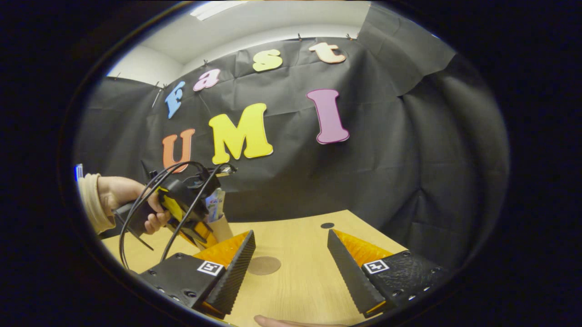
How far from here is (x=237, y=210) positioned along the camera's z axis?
2.241 feet

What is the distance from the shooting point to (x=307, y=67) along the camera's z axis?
2.231ft

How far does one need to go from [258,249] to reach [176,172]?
763 millimetres

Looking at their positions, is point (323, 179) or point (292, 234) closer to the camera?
point (292, 234)

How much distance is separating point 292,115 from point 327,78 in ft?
1.090

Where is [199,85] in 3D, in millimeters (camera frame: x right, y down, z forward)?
(-695, -700, 755)

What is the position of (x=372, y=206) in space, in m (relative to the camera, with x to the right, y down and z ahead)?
(0.385, 0.211, 0.597)

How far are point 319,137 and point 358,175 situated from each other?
0.875ft

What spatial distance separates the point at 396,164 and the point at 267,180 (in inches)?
24.52

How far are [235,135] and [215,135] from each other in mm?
132

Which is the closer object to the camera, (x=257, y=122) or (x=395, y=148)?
(x=395, y=148)

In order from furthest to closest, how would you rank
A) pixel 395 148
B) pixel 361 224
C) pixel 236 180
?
1. pixel 236 180
2. pixel 395 148
3. pixel 361 224

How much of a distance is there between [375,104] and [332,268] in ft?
2.575

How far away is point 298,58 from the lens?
69.6 centimetres

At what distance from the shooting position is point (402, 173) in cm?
53.9

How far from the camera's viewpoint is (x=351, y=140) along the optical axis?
24.25 inches

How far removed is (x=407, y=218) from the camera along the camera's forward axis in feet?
1.701

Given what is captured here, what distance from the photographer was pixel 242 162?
700 mm

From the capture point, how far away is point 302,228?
0.527 meters

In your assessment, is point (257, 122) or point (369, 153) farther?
point (257, 122)

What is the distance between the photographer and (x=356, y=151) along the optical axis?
2.015 feet

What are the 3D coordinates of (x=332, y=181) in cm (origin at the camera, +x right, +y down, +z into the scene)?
(18.6, 7.3, 64.8)

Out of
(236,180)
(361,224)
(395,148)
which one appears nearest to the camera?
(361,224)
